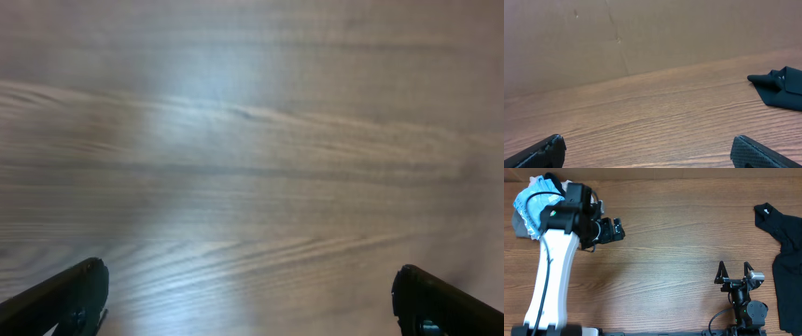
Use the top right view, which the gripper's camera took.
The scene depth at the brown cardboard wall at (638, 24) is 56 cm.
From the viewpoint, pixel (675, 22) is farther than the black shirt at (797, 87) by approximately 20 cm.
How much farther pixel (669, 29) is than pixel (743, 152) from the camera: 48 cm.
The range from the camera to pixel (669, 49) is 60 cm.
The image puts pixel (518, 1) at a depth of 51 cm.
